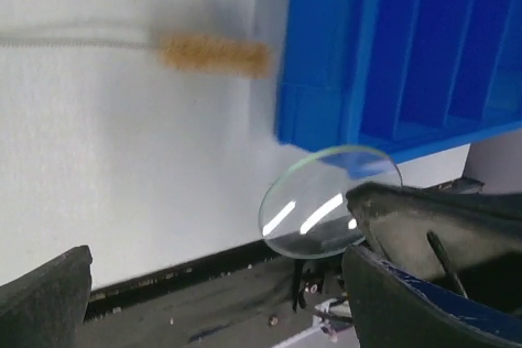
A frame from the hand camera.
Camera distance of the blue divided tray located at (422,40) (cm)? Just the number.
41.6
Operator question: is the blue divided tray located at (422,40) on the right of the gripper? Answer yes or no.
yes
